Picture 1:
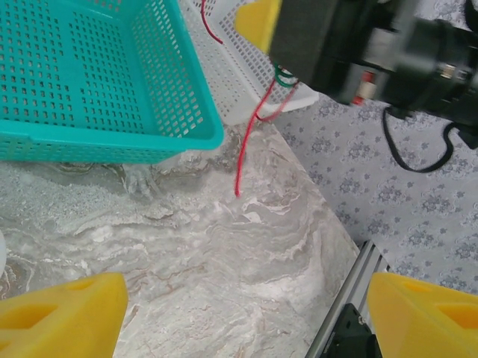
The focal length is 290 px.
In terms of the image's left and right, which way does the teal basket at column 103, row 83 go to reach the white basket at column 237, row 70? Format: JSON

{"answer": "right"}

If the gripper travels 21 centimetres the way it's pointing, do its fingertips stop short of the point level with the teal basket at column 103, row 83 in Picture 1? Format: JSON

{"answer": true}

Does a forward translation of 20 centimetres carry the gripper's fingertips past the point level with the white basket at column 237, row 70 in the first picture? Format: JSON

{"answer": false}

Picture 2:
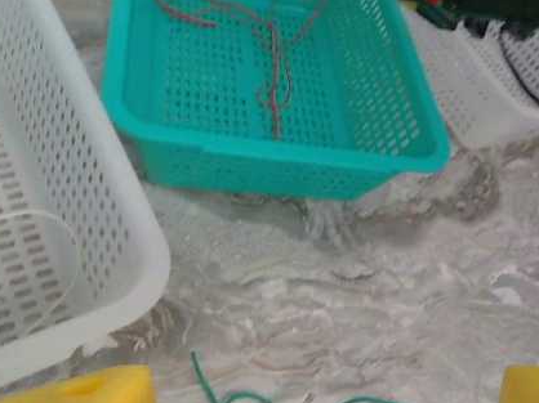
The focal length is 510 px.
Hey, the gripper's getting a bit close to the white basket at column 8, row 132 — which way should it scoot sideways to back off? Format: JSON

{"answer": "right"}

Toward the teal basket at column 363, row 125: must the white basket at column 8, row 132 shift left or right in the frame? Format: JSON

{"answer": "right"}

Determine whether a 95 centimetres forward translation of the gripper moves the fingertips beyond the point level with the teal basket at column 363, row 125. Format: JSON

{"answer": true}

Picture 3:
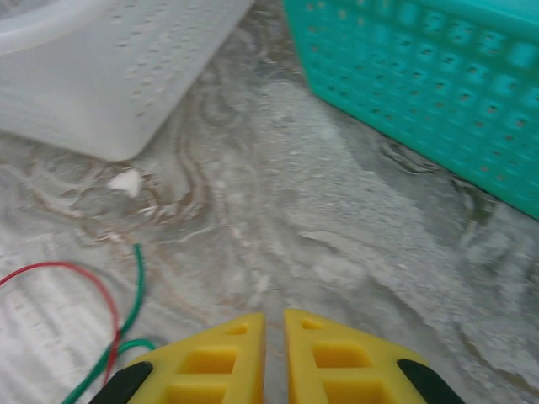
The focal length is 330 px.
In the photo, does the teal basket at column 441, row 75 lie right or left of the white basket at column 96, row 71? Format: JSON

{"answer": "right"}

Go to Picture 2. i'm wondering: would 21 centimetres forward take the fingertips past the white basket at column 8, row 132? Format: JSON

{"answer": false}

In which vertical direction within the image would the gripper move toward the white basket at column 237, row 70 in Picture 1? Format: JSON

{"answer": "up"}

